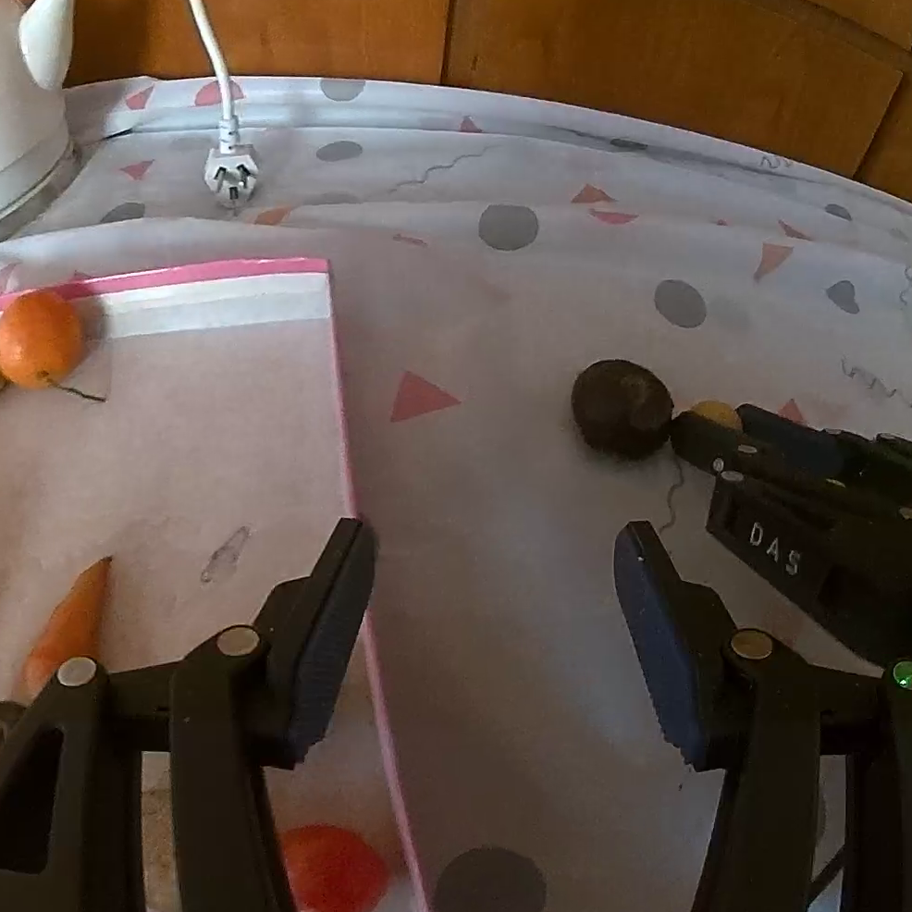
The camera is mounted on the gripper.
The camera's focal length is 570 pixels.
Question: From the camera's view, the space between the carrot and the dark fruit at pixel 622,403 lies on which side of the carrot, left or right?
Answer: Right

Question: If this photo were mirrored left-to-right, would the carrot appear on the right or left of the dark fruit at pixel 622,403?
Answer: Right

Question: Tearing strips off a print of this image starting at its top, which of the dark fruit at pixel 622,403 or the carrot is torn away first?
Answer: The dark fruit

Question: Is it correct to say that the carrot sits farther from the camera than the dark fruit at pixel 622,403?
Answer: No

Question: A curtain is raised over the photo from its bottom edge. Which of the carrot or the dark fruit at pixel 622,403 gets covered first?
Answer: The carrot

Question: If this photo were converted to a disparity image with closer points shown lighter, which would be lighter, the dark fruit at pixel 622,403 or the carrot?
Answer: The carrot

